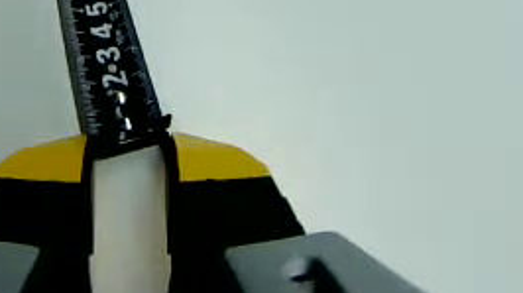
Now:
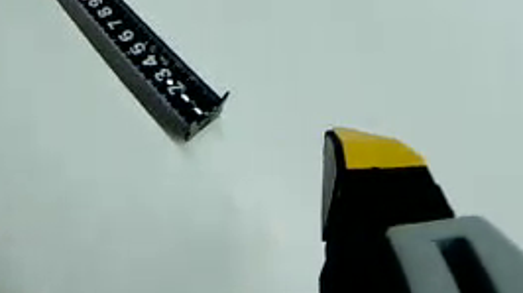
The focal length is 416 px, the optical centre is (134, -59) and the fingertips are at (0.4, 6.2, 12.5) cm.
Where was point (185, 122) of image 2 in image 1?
[98, 132]
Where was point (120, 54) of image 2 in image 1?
[70, 9]
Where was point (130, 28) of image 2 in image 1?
out of view
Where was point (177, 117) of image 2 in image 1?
[93, 119]
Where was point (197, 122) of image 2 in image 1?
[120, 140]
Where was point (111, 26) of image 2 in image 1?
out of view
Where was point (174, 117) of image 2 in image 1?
[92, 117]
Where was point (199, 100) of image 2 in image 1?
[136, 109]
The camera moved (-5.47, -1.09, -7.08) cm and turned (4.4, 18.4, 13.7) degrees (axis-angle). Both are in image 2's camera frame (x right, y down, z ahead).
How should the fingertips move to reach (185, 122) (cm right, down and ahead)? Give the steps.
Same point in image 1: (98, 132)
Lens distortion: large, but it mostly cancels out here
Corrected for the turn = (98, 132) rotated by (-4.4, -18.4, -13.7) degrees = (9, 207)
Parallax in x = 9 - 185 = -176 px
Pixels from centre = 9 - 134 = -125 px
Depth = (focal length * move right - pixels from centre * move ahead) / parallax = (416 * (-5.47) - (-125) * (-7.08)) / (-176) = (-2275.52 - 885) / (-176) = -3160.52 / (-176) = 18.0 cm
Right of the camera ~ 2.4 cm
Down from the camera ~ 8.5 cm
Offset = (right, down, depth) - fingertips = (2.4, 8.5, 18.0) - (0.4, 6.2, 12.5) = (2.0, 2.3, 5.5) cm
Between the fingers? no
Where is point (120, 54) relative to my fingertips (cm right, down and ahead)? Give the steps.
Same point in image 1: (70, 9)
Lens distortion: small
Corrected for the turn = (70, 9) rotated by (-4.4, -18.4, -13.7) degrees = (-55, 83)
Parallax in x = -55 - 120 = -175 px
Pixels from centre = -55 - 134 = -189 px
Depth = (focal length * move right - pixels from centre * move ahead) / parallax = (416 * (-5.47) - (-189) * (-7.08)) / (-175) = (-2275.52 - 1338.12) / (-175) = -3613.64 / (-175) = 20.6 cm
Right of the camera = (x - centre x) * depth / focal length = (120 - 134) * 20.6 / 416 = -0.7 cm
Down from the camera = (y - centre y) * depth / focal length = (54 - (-59)) * 20.6 / 416 = 5.6 cm
Offset = (right, down, depth) - fingertips = (-0.7, 5.6, 20.6) - (0.4, 6.2, 12.5) = (-1.1, -0.6, 8.1) cm
Between the fingers? no
